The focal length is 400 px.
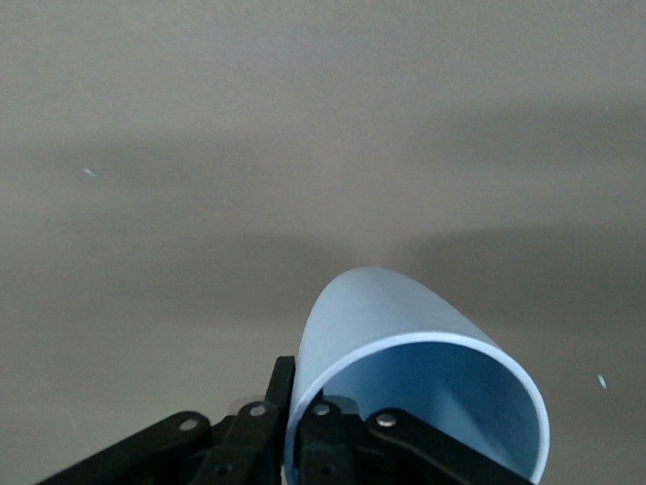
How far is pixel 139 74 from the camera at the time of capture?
0.25 m

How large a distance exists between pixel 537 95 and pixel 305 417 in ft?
0.68

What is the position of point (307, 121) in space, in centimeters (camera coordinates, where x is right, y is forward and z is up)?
(-1.0, 24.7, 7.5)

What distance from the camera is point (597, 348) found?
0.931 feet

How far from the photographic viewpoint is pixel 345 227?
10.82 inches

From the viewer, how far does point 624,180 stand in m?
0.23

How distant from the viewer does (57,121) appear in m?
0.28

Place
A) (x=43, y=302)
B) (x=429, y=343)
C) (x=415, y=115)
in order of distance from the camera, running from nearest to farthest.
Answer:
(x=429, y=343) → (x=415, y=115) → (x=43, y=302)

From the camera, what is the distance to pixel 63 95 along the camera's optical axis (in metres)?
0.27

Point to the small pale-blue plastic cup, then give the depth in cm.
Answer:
(405, 356), 21.8 cm

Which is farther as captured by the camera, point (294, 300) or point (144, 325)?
point (144, 325)

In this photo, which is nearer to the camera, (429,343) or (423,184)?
(429,343)

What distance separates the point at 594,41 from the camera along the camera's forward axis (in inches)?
8.00

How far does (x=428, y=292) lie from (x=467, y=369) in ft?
0.13

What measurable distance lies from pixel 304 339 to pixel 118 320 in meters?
0.26

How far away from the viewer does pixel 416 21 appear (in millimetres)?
213

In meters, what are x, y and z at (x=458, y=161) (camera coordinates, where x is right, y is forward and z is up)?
(0.083, 0.242, 0.049)

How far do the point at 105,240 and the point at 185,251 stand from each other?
0.223 ft
